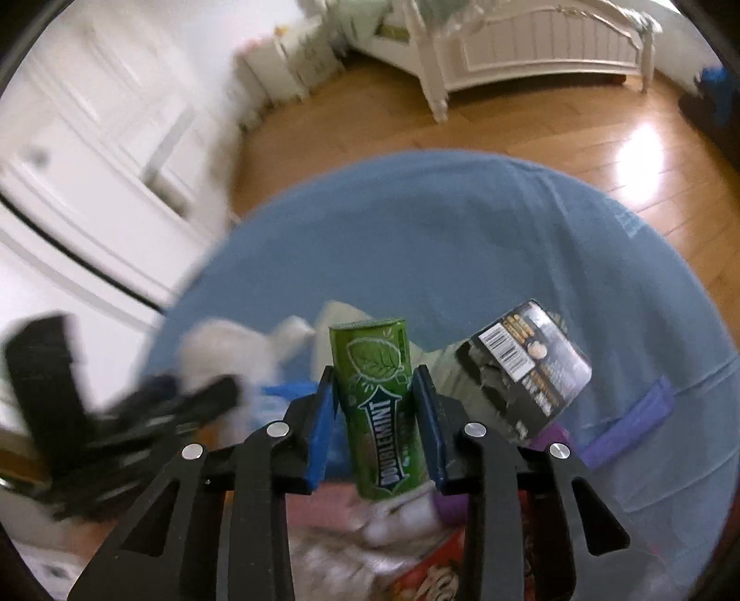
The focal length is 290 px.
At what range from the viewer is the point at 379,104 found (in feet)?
4.486

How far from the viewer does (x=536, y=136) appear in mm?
929

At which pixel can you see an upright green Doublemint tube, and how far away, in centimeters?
(379,407), 10.4 centimeters

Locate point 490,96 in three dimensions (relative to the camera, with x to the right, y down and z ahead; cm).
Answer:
(63.6, -112.9, 112.2)

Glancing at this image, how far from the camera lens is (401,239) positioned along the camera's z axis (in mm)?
213

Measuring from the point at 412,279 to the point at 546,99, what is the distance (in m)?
1.646

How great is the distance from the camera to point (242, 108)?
1768 millimetres

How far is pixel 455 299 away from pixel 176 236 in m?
1.048

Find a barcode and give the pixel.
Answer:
(527, 365)

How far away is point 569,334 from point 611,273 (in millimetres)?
60

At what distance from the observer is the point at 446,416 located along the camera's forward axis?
8.6cm

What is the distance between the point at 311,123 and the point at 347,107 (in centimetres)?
24.7

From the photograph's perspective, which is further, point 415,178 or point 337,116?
point 337,116

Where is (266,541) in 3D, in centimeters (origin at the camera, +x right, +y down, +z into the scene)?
(-2.1, 4.6, 4.0)

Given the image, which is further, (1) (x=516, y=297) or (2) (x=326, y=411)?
(1) (x=516, y=297)

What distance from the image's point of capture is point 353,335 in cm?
10.2

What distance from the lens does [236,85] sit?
159.9 cm

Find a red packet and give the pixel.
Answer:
(430, 578)

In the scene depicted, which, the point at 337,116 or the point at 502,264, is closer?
the point at 502,264

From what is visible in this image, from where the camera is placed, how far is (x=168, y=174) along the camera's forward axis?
76.0cm
